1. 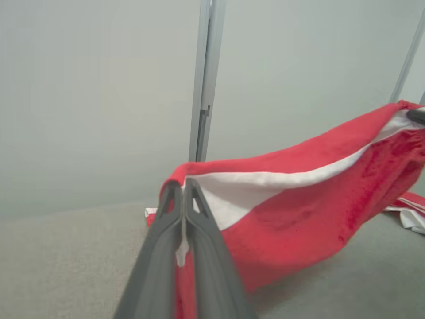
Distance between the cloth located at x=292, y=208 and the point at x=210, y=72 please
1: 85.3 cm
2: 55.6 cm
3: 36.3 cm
2
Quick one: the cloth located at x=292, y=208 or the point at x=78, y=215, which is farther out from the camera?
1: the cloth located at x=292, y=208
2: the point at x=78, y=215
2
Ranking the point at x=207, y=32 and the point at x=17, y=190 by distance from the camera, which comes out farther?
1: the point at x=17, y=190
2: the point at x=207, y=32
2
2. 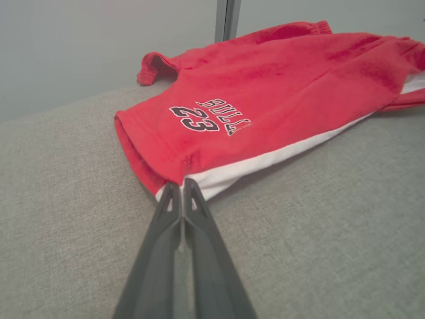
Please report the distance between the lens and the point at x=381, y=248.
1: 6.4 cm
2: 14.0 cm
2
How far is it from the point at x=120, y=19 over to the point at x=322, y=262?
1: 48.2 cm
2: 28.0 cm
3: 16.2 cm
1
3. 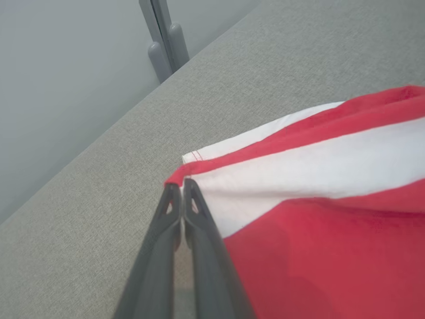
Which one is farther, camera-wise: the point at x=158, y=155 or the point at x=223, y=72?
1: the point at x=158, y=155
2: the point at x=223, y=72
2
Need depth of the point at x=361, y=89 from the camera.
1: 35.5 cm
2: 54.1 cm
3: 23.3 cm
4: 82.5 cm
3
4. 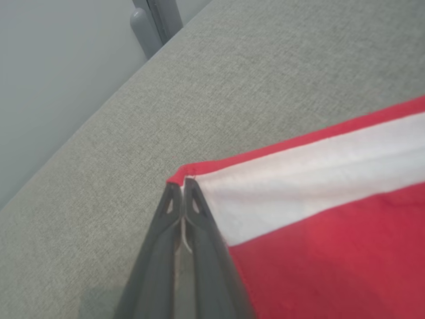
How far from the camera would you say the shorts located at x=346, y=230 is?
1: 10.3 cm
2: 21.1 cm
1
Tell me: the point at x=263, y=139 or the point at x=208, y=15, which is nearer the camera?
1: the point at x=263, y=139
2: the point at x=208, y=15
1
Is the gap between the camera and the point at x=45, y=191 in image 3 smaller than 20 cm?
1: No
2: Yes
1
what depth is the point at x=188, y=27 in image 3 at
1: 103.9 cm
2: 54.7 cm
2
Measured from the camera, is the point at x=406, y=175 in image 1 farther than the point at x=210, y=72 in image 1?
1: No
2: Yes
1
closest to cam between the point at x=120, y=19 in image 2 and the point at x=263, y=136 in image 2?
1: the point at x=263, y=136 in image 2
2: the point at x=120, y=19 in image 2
1
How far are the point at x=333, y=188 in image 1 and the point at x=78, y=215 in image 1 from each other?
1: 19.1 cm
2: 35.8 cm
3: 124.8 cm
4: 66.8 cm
2
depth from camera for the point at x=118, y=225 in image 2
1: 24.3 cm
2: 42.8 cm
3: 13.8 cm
3
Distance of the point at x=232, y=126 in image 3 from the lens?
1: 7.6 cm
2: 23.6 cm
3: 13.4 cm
2
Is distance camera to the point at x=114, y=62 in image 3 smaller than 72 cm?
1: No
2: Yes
2
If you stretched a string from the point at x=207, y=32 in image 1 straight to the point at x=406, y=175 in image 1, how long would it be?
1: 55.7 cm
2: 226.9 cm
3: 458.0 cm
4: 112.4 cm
1
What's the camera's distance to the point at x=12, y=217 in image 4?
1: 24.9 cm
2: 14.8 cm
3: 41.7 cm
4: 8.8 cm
2
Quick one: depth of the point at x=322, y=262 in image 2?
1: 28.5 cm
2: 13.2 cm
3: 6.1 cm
2
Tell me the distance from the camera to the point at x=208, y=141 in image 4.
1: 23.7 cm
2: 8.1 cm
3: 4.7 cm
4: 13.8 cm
4
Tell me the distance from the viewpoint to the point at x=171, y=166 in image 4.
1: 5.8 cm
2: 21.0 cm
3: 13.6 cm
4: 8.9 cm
3
